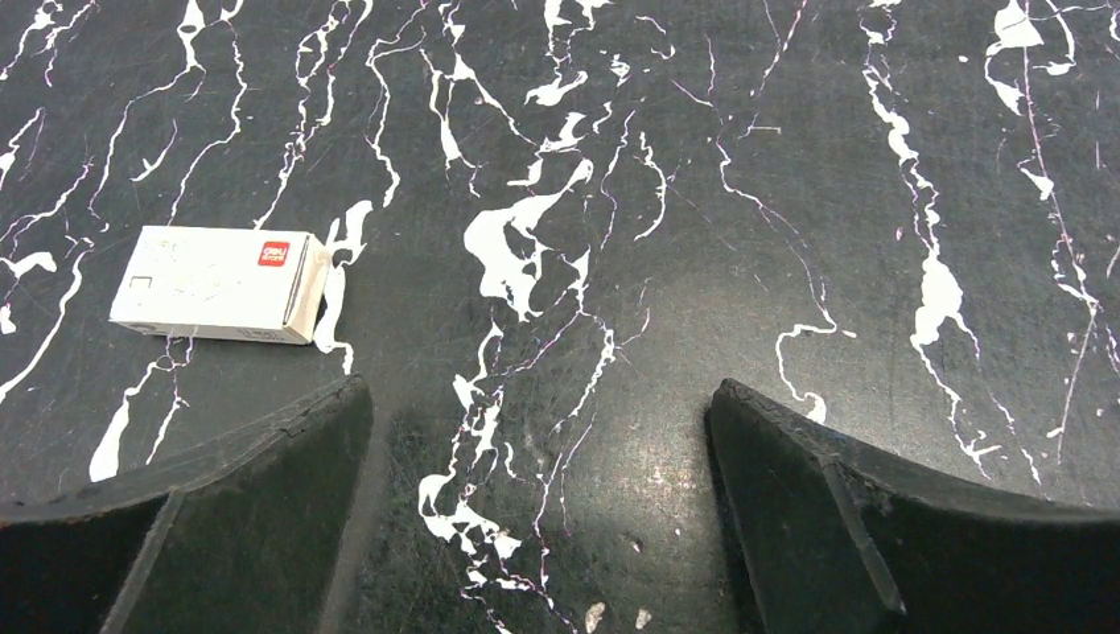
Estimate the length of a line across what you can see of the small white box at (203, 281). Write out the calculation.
Physical size ≈ 5.9 cm
Endpoints: (121, 277), (323, 289)
Size in pixels = √((323 − 121)² + (289 − 277)²) = 202 px
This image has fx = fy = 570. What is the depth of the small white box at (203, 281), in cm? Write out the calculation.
Distance = focal length × physical size / size in pixels = 570 × 5.9 / 202 = 16.6 cm
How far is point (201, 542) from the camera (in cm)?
7.6
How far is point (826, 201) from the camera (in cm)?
17.4
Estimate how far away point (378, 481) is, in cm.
15.5
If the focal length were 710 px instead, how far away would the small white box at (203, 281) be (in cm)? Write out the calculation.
Distance = focal length × physical size / size in pixels = 710 × 5.9 / 202 = 20.7 cm
